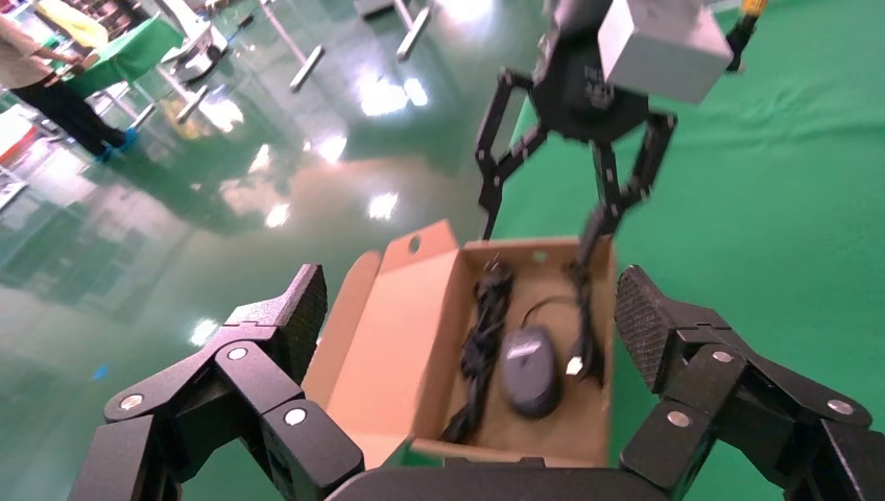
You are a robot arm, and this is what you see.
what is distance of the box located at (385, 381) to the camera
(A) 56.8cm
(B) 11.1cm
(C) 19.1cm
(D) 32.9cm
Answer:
(A)
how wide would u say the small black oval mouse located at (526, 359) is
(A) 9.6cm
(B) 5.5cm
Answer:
(B)
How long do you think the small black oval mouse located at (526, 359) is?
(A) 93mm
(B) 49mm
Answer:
(A)
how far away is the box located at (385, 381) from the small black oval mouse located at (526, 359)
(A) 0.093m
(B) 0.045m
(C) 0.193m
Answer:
(C)
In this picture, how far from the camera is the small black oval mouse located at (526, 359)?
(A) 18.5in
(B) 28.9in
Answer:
(A)
